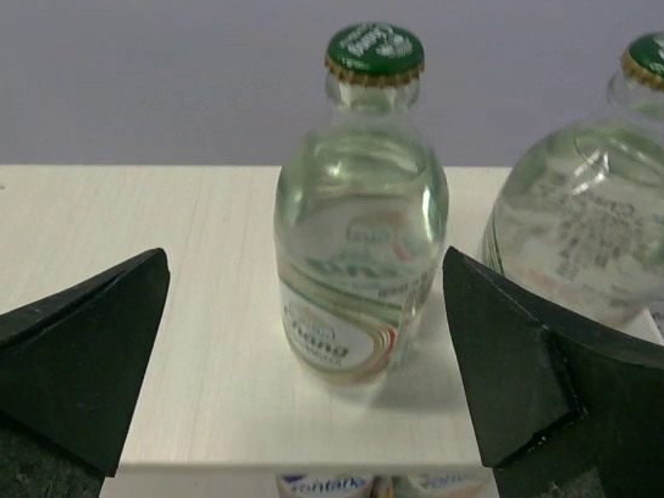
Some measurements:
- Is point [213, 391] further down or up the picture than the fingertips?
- Point [213, 391] is further down in the picture.
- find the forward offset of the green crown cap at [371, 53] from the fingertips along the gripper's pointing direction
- It's 42 mm.
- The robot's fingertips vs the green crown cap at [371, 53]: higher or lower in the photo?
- In the photo, the robot's fingertips appear lower than the green crown cap at [371, 53].
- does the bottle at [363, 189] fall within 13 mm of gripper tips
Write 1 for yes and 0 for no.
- 0
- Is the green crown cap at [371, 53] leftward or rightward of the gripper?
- right
